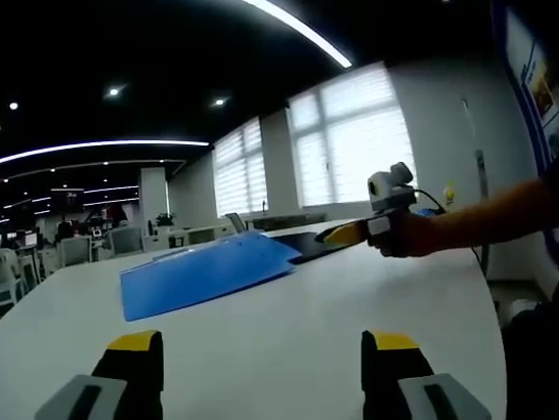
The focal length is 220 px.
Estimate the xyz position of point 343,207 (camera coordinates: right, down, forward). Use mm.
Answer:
(825, -43, 2710)

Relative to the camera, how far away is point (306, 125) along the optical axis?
299.4 cm

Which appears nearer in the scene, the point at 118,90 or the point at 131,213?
the point at 118,90

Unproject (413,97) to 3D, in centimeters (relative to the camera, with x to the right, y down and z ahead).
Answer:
(153.8, -132.1, 188.6)

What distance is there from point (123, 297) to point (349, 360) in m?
0.340

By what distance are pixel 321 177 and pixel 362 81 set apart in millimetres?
1471

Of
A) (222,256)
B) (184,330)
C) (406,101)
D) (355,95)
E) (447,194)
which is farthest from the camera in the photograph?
(355,95)

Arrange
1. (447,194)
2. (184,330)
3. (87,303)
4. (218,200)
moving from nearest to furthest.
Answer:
(184,330) < (87,303) < (447,194) < (218,200)

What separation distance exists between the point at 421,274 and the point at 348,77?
9.628ft

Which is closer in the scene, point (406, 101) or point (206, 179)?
point (406, 101)

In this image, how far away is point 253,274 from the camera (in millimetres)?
370

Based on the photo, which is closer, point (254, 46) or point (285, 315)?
point (285, 315)

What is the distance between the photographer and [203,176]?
16.907ft

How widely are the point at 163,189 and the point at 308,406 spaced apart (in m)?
6.420

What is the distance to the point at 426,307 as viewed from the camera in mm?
181

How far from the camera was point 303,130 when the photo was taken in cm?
304.2

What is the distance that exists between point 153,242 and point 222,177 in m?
2.231

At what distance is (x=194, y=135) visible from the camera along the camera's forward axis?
13.857 feet

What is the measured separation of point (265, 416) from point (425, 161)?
8.291 ft

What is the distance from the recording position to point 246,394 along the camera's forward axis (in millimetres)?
103

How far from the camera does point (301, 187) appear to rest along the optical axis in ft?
10.432

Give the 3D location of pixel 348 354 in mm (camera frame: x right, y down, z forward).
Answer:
(58, 114, 139)

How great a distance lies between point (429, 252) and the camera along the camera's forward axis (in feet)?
0.954
